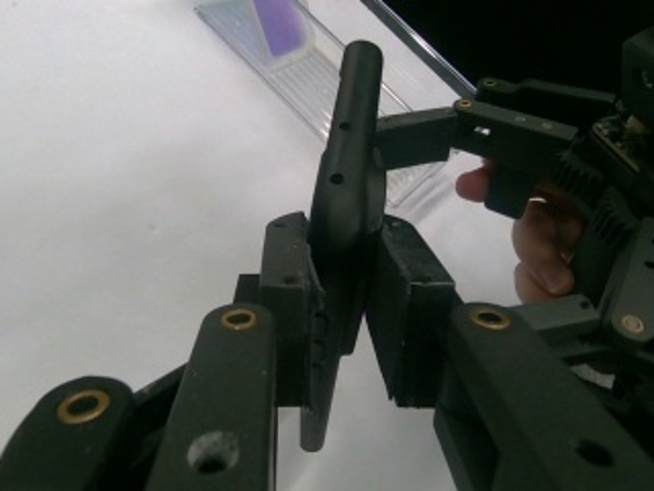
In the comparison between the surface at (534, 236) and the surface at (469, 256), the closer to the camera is the surface at (534, 236).
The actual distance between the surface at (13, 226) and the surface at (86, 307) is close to 59 mm.
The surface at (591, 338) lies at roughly 129 mm from the camera.
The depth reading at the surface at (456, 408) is 72 mm.
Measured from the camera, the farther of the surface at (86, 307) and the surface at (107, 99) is the surface at (107, 99).
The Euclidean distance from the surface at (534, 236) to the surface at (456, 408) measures 167 mm.
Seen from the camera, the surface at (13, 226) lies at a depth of 219 mm.
